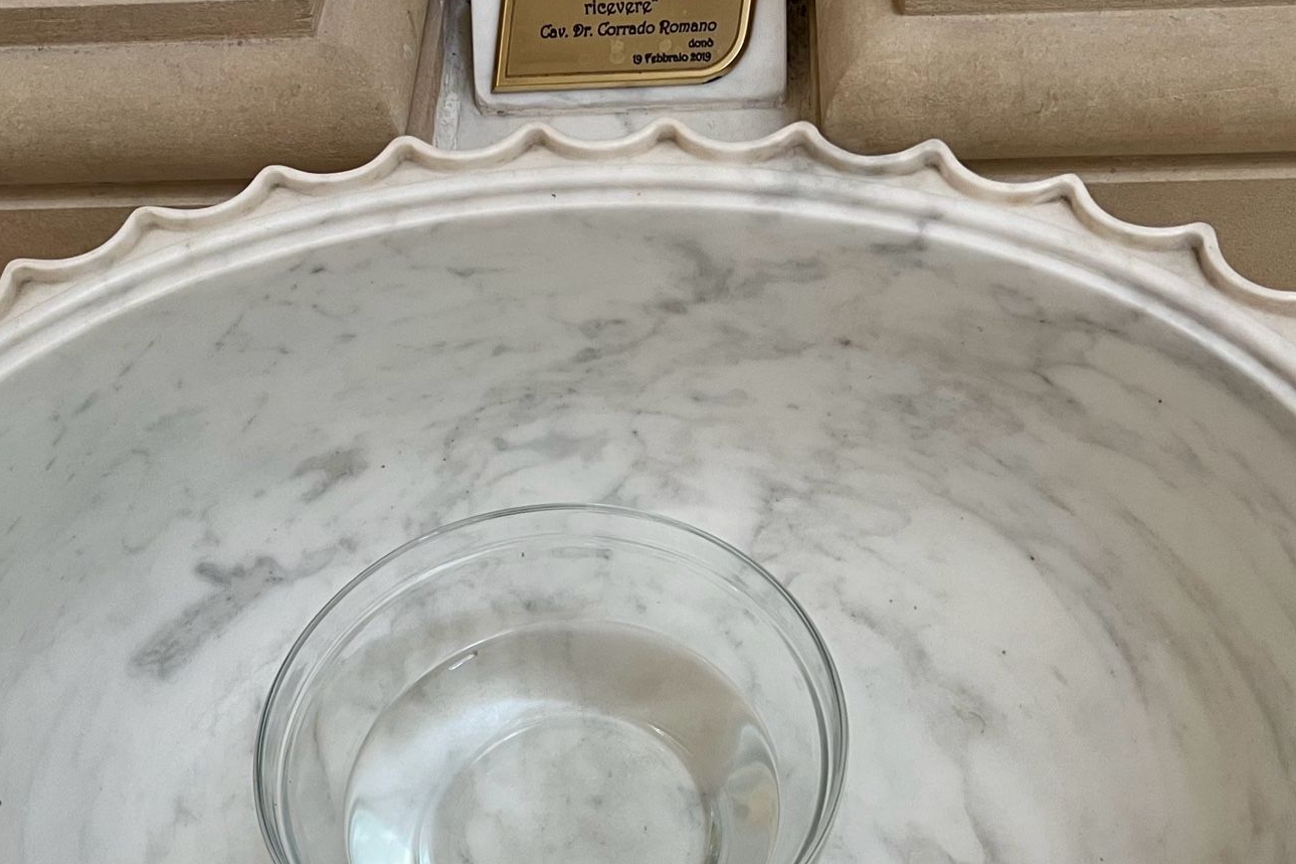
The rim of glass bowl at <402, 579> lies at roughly 27.1 inches from the camera.
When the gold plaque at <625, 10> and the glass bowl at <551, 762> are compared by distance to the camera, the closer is the glass bowl.
